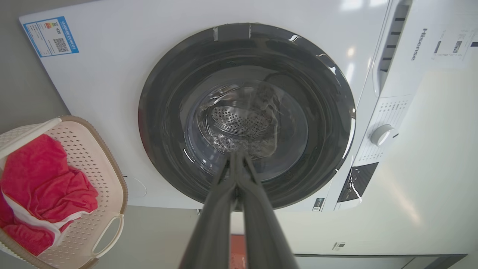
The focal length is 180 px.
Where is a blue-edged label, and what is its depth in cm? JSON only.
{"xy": [49, 32], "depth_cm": 38.0}
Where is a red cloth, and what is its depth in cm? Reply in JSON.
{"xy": [49, 187], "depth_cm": 39.4}
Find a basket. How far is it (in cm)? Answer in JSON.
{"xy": [72, 255], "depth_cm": 39.5}
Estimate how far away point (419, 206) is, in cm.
73.3
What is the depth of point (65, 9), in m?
0.357
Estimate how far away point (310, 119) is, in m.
0.420
